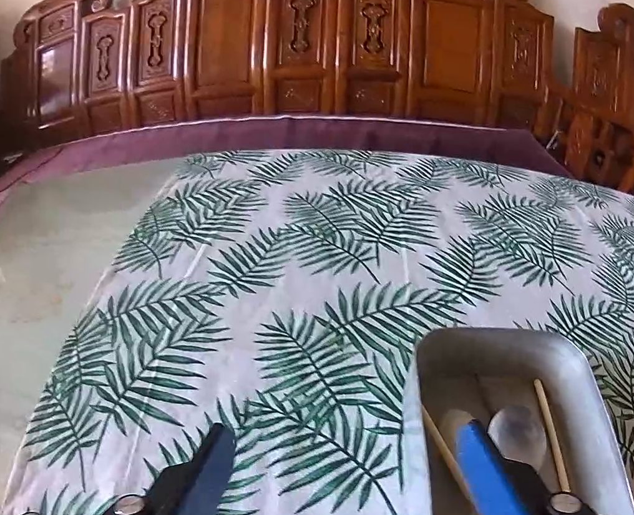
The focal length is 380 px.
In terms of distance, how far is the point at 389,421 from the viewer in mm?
227

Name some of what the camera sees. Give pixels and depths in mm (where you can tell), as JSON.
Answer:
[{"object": "clear spoon", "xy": [518, 435]}, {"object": "metal tray", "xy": [603, 424], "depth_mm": 162}]

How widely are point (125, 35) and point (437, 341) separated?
1.412 metres

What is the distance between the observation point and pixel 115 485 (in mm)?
187

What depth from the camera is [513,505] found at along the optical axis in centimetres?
6.8

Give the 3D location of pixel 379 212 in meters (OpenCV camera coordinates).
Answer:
(0.070, -0.052, 0.433)

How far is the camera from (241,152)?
585mm

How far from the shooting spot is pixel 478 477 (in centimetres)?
9.0

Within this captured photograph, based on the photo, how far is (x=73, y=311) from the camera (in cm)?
31.5

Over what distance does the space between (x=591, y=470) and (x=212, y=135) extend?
1.064m

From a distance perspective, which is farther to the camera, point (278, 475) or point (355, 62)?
point (355, 62)

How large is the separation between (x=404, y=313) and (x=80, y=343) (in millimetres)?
281

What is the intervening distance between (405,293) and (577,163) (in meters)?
0.872

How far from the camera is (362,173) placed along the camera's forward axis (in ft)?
1.691

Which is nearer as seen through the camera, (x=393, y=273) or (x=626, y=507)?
(x=626, y=507)

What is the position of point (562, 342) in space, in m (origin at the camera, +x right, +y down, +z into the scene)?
(0.161, 0.050, 0.210)

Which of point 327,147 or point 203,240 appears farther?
point 327,147

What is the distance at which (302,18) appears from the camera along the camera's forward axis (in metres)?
1.029
